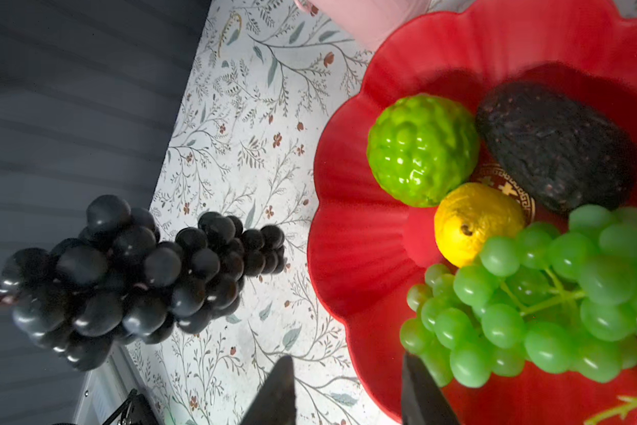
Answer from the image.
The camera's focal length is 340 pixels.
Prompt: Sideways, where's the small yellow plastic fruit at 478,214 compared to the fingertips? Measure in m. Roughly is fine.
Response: Right 0.07 m.

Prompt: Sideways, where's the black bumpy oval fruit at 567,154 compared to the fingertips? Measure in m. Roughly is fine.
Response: Right 0.11 m.

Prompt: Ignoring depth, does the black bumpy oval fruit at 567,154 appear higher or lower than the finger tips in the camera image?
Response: Higher.

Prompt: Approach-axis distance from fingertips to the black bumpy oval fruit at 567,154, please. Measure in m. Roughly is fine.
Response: 0.09 m.

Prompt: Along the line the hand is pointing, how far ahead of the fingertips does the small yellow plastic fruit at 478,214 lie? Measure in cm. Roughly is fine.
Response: 10 cm.

